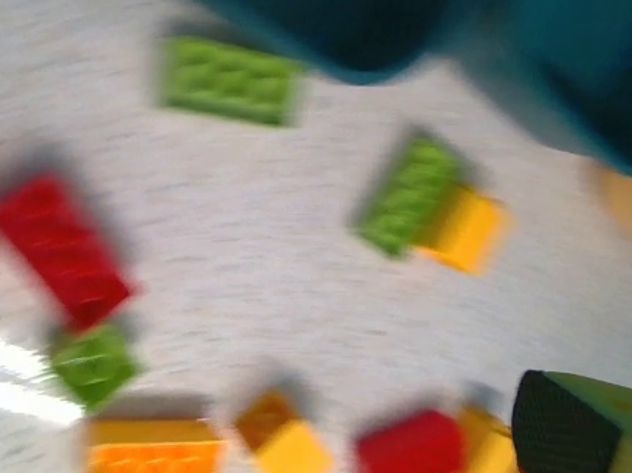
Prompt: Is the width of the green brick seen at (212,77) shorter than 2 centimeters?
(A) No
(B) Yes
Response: (A)

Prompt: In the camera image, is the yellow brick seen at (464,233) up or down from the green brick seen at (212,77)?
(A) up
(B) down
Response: (B)

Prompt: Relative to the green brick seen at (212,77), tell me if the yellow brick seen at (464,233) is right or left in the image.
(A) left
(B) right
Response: (B)

